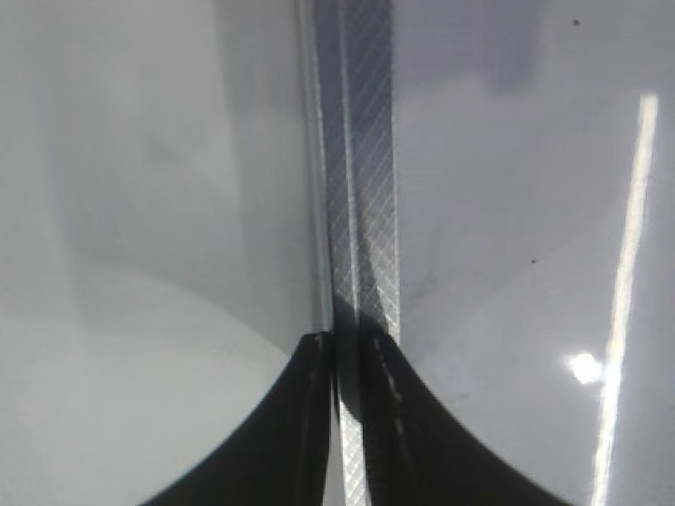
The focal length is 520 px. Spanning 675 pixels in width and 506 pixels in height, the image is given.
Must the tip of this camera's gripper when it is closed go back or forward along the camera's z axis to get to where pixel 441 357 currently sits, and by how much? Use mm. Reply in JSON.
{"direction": "forward", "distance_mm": 20}

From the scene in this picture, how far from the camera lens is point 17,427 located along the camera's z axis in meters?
0.121

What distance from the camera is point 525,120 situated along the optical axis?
124 millimetres

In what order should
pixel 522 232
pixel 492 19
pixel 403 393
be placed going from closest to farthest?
pixel 403 393
pixel 492 19
pixel 522 232

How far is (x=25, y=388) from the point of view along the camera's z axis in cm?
11.8

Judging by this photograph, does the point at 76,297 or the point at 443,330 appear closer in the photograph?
the point at 76,297

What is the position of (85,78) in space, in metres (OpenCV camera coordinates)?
(-0.048, -0.030, 0.100)

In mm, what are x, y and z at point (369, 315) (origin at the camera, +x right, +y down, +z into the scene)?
(8, 19, 124)

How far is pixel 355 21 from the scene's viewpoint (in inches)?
4.19

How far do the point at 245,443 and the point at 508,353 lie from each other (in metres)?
0.093

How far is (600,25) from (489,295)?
0.069 meters

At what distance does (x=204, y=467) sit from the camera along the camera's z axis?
0.226 feet

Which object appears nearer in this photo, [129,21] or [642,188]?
[129,21]

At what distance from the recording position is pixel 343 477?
5.45 inches

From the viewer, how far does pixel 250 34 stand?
104 millimetres

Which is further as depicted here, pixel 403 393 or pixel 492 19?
pixel 492 19

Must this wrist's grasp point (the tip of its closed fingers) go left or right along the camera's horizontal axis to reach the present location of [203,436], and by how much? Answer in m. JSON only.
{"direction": "left", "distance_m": 0.037}

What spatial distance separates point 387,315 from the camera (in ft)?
0.419

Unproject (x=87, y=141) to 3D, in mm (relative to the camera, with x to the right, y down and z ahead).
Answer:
(-50, -19, 104)

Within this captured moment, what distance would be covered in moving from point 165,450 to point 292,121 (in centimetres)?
8.8

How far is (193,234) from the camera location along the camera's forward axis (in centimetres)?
11.5

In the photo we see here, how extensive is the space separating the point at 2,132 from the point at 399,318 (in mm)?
94

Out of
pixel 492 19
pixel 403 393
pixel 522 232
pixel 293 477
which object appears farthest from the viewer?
pixel 522 232

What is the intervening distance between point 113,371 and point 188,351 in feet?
0.057

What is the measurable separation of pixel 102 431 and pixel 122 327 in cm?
2.9

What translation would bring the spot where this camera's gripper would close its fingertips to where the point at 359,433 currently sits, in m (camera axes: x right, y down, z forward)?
(0.003, 0.015, 0.012)

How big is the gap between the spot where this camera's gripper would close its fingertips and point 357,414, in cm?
1.3
